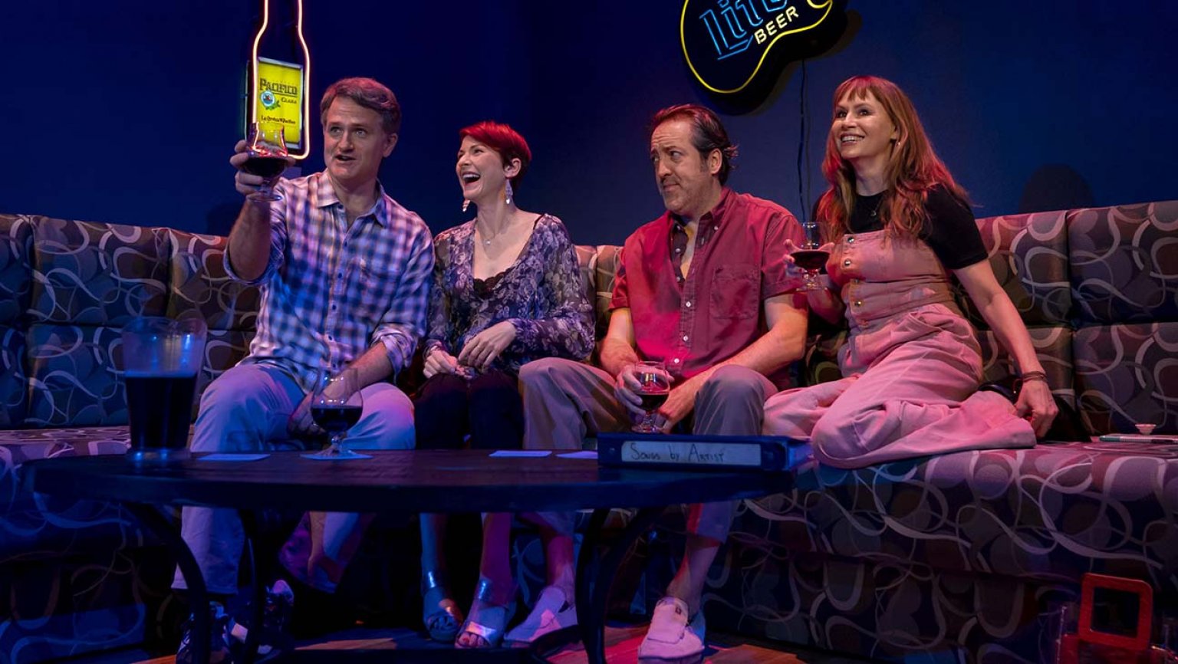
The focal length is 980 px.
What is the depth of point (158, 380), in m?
1.53
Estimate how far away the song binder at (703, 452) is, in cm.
131.5
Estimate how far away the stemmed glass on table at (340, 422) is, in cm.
162.3
